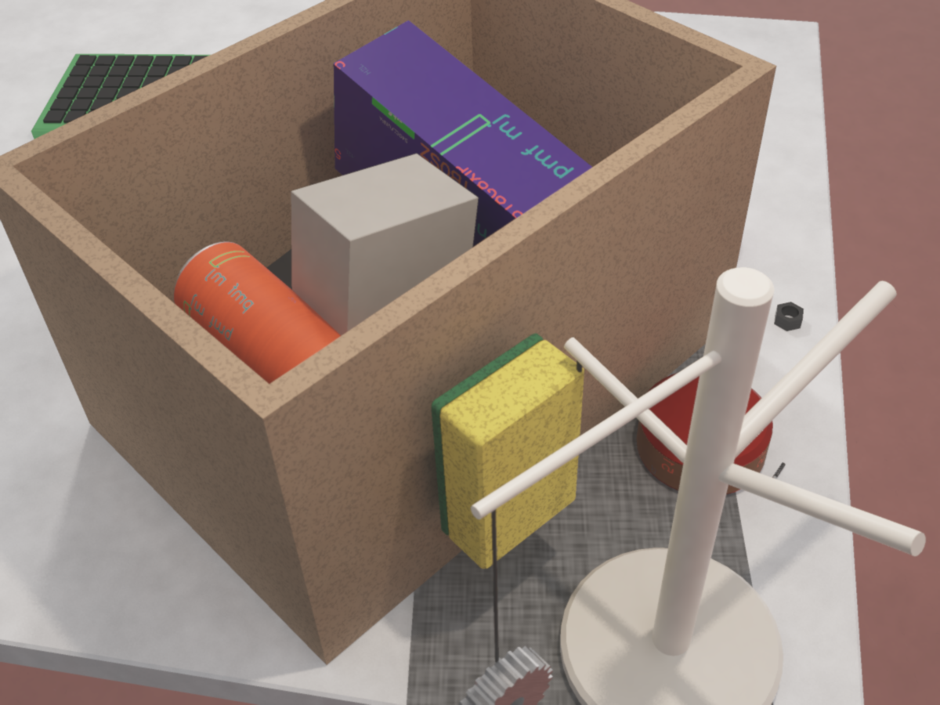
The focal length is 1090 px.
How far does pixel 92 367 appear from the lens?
2.152 feet

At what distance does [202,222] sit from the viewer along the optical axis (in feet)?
2.36

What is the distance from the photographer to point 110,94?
3.330ft

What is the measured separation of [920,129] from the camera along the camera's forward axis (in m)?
2.51

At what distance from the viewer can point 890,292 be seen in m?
0.53

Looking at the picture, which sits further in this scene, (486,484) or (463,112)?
(463,112)

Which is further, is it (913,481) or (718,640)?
(913,481)

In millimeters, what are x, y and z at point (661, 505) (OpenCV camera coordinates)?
(123, 98, 696)

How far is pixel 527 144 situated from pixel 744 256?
0.950ft

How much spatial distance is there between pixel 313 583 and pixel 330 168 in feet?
1.08

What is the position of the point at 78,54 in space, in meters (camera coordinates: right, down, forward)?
(-0.385, -0.293, 1.071)

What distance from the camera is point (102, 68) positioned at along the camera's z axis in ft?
3.43

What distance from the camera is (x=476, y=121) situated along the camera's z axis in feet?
2.12

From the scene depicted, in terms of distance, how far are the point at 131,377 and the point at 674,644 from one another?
333mm

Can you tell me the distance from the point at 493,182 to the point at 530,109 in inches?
8.21

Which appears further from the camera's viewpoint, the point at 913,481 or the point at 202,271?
the point at 913,481

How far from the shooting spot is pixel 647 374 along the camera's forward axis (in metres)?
0.74
